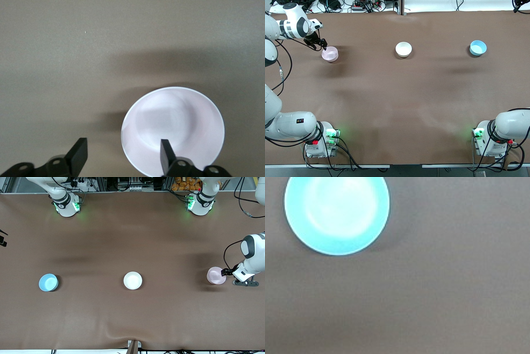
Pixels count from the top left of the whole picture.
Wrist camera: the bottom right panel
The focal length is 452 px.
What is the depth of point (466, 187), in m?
0.554
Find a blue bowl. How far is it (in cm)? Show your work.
Pixel: (336, 202)
Edge pixels: (284, 202), (389, 202)
Span in the image = 389 - 284 = 105 px
True span ≈ 12.7 cm
Distance from the camera = focal length · true span / span in the image = 452 · 12.7 / 105 = 54.7 cm
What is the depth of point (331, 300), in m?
0.583
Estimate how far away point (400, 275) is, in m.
0.576
